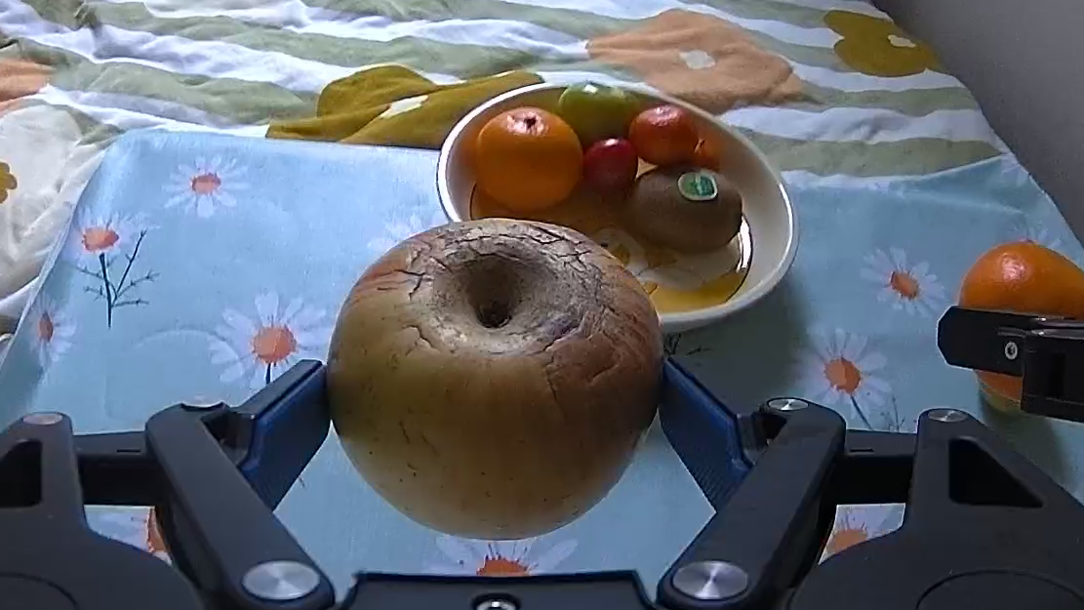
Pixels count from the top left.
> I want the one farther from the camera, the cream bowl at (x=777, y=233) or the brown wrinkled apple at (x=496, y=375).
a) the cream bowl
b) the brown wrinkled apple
a
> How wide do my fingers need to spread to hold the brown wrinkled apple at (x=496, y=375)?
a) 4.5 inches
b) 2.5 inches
b
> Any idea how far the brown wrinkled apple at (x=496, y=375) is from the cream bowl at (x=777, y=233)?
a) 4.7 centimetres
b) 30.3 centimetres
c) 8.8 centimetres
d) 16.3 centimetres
b
